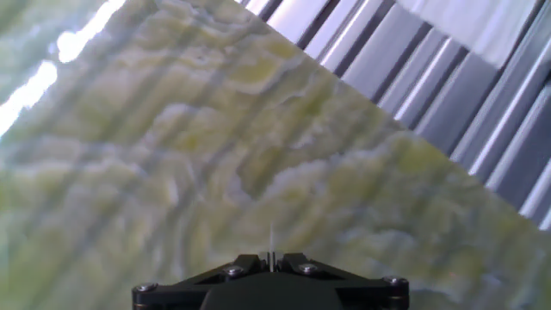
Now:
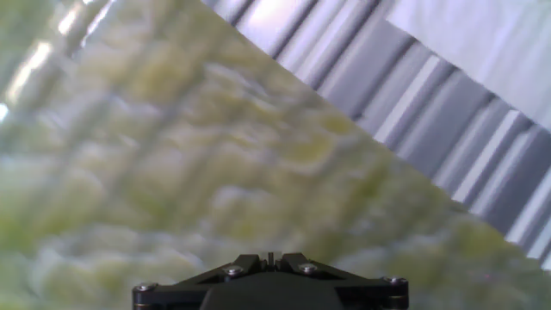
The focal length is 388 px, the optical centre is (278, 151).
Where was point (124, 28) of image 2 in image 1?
out of view
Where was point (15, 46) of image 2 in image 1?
[5, 13]
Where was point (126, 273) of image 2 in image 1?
[118, 242]
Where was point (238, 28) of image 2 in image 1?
out of view
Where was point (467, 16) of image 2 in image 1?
out of view
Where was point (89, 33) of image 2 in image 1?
out of view
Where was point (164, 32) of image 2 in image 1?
out of view
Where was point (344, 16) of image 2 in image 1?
out of view
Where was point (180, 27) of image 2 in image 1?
out of view
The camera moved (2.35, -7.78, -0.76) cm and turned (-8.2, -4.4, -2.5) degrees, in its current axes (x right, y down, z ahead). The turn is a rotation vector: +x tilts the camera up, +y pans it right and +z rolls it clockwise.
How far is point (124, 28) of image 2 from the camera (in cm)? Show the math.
Match in image 1: out of view, so can't triangulate
Estimated depth ≈ 31.3 cm
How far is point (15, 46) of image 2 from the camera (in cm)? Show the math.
Match in image 1: (5, 13)
Lens distortion: small
Corrected for the turn = (5, 13) rotated by (8.2, 4.4, 2.5) degrees = (39, -56)
Disparity in y = -56 - 46 = -102 px
Pixels from centre = -56 - 151 = -207 px
Depth = (focal length · move down - pixels from centre · move ahead) / disparity = (388 · (-7.78) - (-207) · (-0.76)) / (-102) = (-3018.64 - 157.32) / (-102) = -3175.96 / (-102) = 31.1 cm
